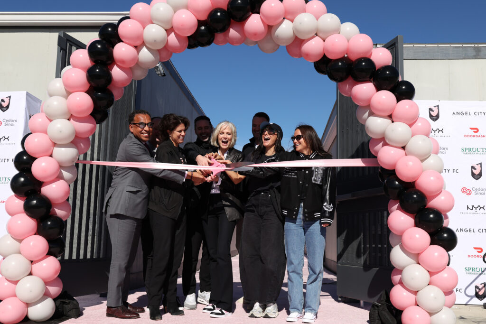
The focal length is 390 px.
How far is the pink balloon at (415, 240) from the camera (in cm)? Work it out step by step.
Edges: (401, 240), (430, 240)
True size: about 24.9 cm
Apparent size = 430 - 401 = 29 px
Depth = focal length * true size / apparent size = 390 * 24.9 / 29 = 334.9 cm
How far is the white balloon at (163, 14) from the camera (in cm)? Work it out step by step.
Edges: (164, 2), (164, 29)
True size: about 26.3 cm
Apparent size = 29 - 2 = 27 px
Depth = focal length * true size / apparent size = 390 * 26.3 / 27 = 379.9 cm
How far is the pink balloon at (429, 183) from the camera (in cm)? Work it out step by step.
Edges: (420, 174), (441, 191)
True size: about 23.3 cm
Apparent size = sqrt((441 - 420)^2 + (191 - 174)^2) = 27 px
Depth = focal length * true size / apparent size = 390 * 23.3 / 27 = 336.6 cm
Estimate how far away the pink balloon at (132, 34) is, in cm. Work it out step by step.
Edges: (131, 19), (131, 45)
True size: about 25.9 cm
Apparent size = 45 - 19 = 26 px
Depth = focal length * true size / apparent size = 390 * 25.9 / 26 = 388.5 cm
